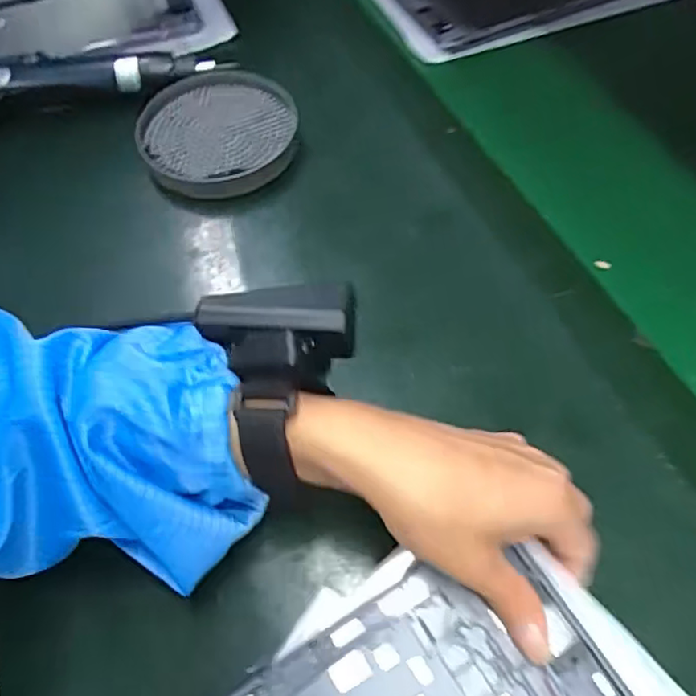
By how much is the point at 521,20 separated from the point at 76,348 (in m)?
0.48

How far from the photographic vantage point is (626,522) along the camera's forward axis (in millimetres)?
334

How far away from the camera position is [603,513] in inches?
13.29

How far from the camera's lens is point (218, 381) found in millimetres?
278

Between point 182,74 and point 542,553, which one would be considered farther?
point 182,74

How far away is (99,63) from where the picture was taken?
0.49 m

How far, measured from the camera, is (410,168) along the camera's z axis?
0.47 m

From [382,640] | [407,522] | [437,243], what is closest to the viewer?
[407,522]

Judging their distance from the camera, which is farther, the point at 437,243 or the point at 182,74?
the point at 182,74

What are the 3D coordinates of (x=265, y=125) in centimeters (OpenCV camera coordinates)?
(-6.2, -16.7, 48.0)

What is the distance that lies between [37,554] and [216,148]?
0.994 feet

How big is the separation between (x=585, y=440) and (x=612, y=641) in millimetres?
106

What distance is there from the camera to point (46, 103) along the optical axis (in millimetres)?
485

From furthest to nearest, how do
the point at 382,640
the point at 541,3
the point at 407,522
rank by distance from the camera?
the point at 541,3 → the point at 382,640 → the point at 407,522

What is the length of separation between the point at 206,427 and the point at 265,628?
0.11 metres

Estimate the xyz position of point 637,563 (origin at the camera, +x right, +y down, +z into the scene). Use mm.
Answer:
(149, 111, 329)

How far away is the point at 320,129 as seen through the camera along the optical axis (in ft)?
1.60

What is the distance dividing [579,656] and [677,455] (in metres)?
0.12

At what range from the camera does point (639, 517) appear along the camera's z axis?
0.33 meters

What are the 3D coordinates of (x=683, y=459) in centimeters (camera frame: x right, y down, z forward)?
(17.8, 5.9, 33.8)

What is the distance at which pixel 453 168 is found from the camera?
462 millimetres

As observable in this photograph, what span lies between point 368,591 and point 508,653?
0.07m

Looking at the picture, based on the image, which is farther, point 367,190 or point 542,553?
point 367,190
